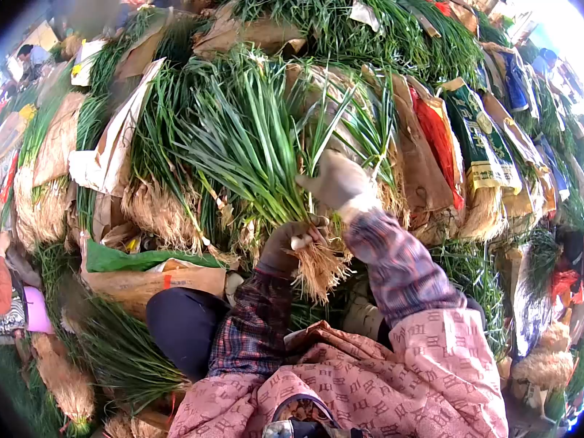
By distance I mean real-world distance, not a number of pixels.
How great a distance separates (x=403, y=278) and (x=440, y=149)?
44.3cm

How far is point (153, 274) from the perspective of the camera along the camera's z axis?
0.54 m

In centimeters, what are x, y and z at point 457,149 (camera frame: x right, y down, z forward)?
(45.5, -19.4, 47.2)

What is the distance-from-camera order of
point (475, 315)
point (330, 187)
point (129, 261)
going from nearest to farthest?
point (475, 315) < point (330, 187) < point (129, 261)

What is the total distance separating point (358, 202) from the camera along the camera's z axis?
0.33 m

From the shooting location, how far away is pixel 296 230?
1.206 ft

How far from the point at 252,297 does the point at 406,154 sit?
0.55m

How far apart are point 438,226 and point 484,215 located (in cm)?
17.6

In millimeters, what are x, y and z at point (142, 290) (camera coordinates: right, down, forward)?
(-468, 221, 558)

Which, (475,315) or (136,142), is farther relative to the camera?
(136,142)

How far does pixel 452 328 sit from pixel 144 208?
0.70 m

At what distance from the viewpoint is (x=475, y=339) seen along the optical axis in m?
0.19

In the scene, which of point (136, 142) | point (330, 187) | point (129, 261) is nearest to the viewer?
point (330, 187)

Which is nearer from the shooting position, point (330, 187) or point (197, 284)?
point (330, 187)

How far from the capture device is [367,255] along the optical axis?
0.33 m

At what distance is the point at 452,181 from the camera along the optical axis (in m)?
0.48

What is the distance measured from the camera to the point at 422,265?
27.7 cm

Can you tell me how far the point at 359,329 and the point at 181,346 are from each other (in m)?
0.49

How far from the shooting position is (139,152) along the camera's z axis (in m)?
0.55

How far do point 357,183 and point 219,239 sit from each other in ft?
1.32

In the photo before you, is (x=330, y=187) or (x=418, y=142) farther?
(x=418, y=142)

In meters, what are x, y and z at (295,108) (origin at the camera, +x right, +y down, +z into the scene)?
(0.007, -0.277, 0.514)

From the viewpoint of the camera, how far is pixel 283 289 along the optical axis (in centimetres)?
36.3
